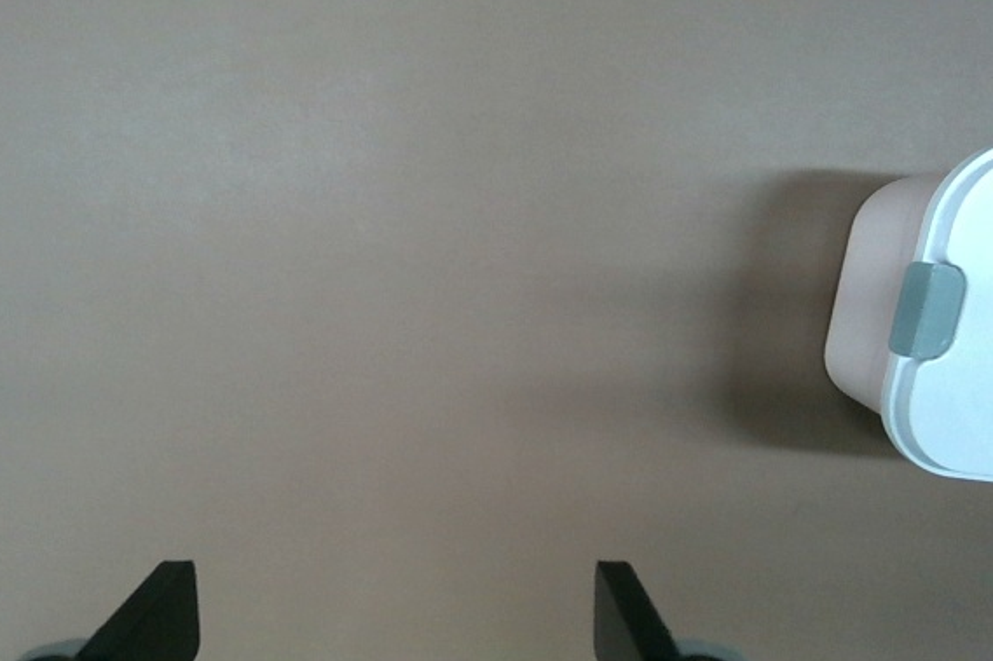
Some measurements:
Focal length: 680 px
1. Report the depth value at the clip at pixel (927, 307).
0.462 metres
